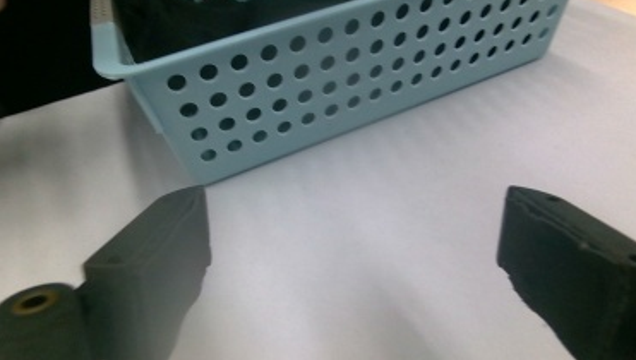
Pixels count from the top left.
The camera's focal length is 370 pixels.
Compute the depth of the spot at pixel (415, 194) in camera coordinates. I'd say 7.9 in.
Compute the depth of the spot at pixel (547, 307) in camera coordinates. I'd say 3.2 in.
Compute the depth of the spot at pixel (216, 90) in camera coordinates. I'd say 7.1 in.
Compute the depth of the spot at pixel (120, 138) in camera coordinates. I'd say 10.5 in.
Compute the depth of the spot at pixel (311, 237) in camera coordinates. I'd say 7.5 in.
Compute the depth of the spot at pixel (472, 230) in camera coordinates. I'd say 7.2 in.
